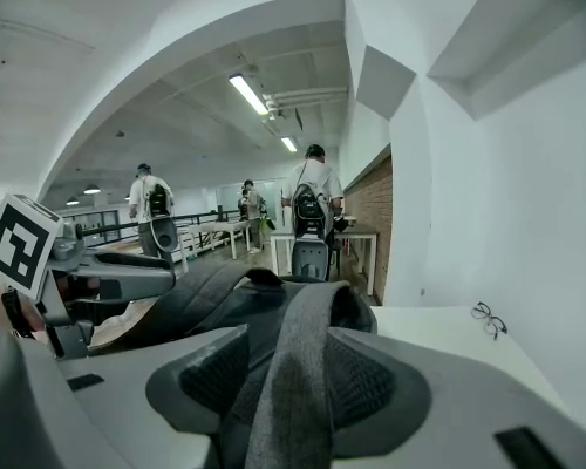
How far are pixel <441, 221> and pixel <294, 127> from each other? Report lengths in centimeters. Around 436.8 cm.
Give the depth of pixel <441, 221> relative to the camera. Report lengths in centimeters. Around 48.8 cm.
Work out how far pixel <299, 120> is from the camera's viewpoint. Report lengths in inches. Around 142.9 in.
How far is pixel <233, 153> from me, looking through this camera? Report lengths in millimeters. Around 5376 mm.
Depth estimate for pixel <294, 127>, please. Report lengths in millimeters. Around 3994 mm.
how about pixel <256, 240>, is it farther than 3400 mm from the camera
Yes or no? Yes.
